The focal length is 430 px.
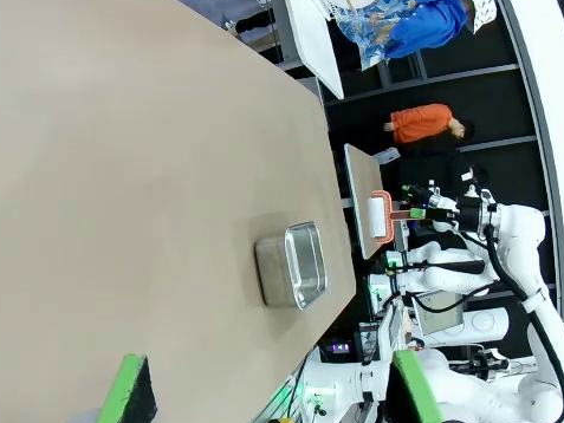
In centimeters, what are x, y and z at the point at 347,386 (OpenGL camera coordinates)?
(17.3, -45.4, -104.4)

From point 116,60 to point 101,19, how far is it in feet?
0.163

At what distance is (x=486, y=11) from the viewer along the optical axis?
6.273 feet

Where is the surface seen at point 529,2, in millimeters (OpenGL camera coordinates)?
(2230, 1919, -3116)

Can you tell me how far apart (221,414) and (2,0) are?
1.598 ft

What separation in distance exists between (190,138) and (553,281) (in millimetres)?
3601

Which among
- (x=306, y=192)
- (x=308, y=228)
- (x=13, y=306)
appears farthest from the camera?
(x=306, y=192)

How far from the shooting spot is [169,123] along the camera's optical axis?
487mm

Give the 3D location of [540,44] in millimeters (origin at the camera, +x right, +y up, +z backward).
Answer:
(2256, 1494, -3084)

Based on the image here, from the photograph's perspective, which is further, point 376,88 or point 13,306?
point 376,88

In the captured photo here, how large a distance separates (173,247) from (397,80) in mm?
3633

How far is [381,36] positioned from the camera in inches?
72.45

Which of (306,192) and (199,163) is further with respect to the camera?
(306,192)

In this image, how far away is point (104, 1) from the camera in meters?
0.399

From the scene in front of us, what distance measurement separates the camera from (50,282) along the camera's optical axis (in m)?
0.289

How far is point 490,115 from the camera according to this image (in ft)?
11.029

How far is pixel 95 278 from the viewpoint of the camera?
33.5 centimetres

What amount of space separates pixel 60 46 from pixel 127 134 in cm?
11.3

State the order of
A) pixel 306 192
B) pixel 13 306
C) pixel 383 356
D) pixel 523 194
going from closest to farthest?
pixel 13 306, pixel 306 192, pixel 383 356, pixel 523 194

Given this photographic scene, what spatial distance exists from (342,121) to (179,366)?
365.3 centimetres

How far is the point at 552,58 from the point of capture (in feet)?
9.987

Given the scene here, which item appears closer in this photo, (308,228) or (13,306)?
(13,306)

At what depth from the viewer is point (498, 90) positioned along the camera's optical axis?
10.919 feet
